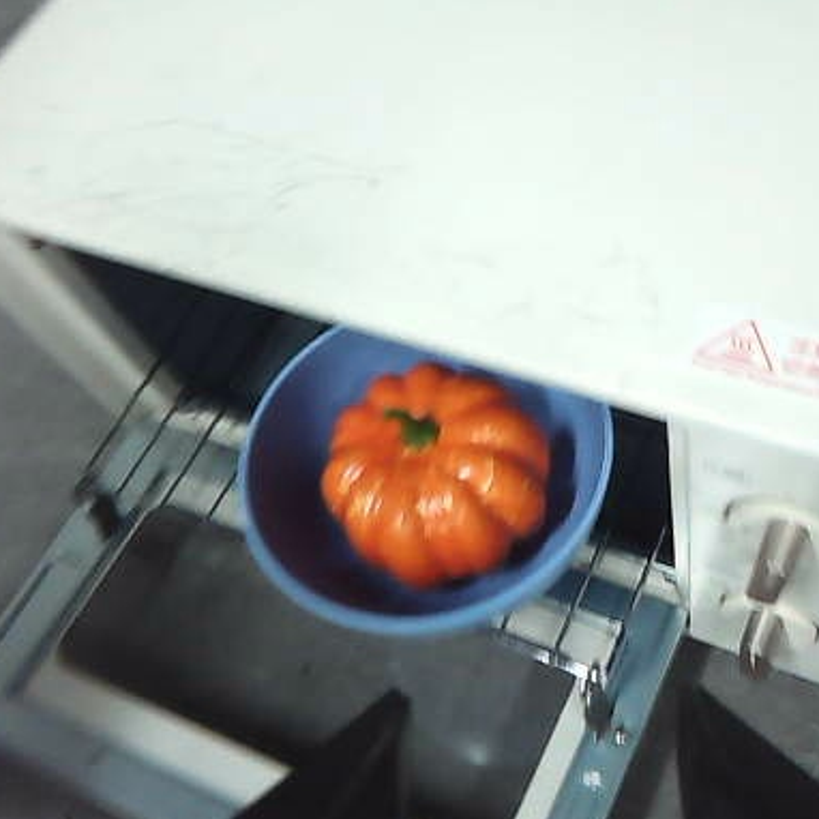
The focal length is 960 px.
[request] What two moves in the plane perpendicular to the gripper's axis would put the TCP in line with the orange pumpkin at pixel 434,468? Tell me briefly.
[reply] Move 3.5 cm left and 3.9 cm down.
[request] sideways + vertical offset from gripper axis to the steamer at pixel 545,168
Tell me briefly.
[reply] You'd move 0.2 cm right and 5.7 cm up.
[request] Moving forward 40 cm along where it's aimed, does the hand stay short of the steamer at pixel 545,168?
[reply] no
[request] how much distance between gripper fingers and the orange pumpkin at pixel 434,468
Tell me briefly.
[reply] Around 20.8 cm to the orange pumpkin at pixel 434,468.
